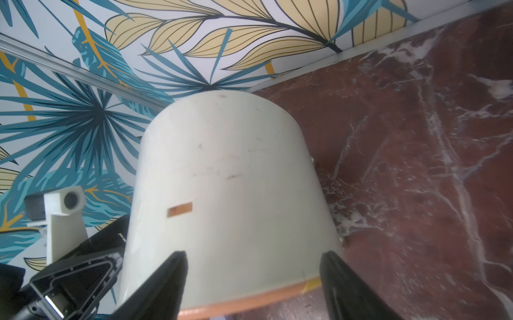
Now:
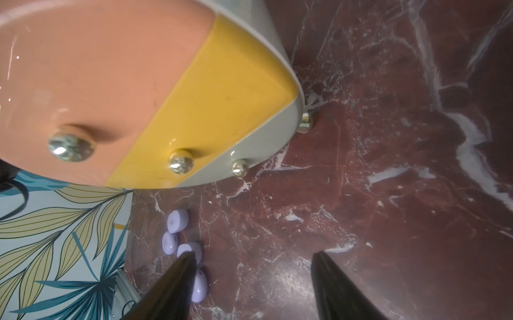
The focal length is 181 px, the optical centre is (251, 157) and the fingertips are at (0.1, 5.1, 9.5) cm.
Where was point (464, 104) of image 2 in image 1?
[507, 286]
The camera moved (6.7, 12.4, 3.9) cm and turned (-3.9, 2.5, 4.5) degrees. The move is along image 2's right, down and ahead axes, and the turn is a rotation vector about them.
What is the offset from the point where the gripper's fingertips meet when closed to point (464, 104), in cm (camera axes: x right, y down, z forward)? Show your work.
Same point in image 1: (507, 286)
Lens distortion: small, but non-square pixels can throw off triangulation
Depth ≈ 14.8 cm
Right of the camera ≈ 17.5 cm
Down from the camera ≈ -4.1 cm
Offset = (right, down, depth) - fingertips = (17.5, -4.1, 14.8) - (0.1, 5.1, 9.5) = (17.4, -9.2, 5.3) cm
If I closed now, would that point be between the fingertips? no
